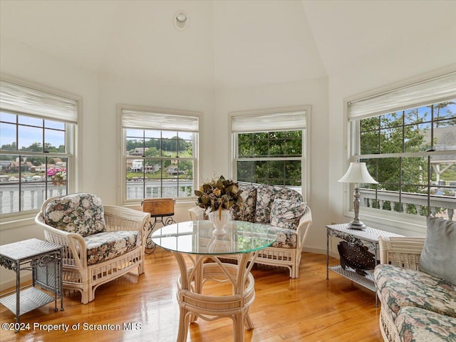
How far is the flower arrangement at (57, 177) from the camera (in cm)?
323.8
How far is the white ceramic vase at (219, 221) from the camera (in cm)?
215.0
